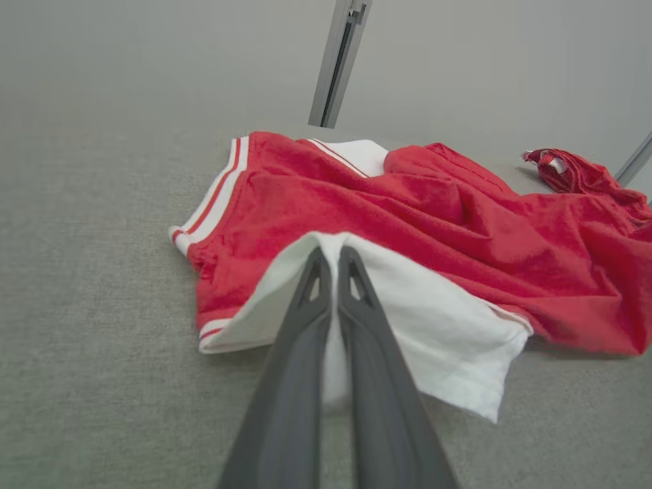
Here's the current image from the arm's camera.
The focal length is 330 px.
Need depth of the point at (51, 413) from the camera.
0.130m
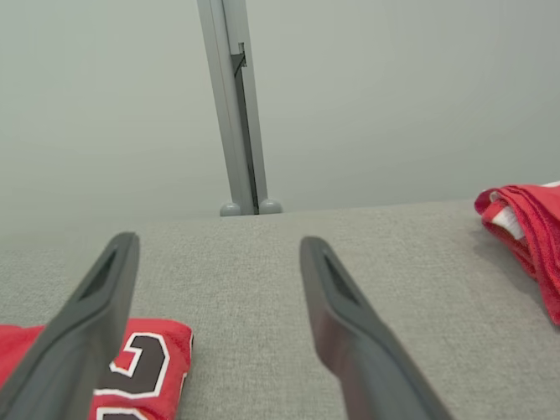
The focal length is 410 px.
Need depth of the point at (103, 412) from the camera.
0.170m
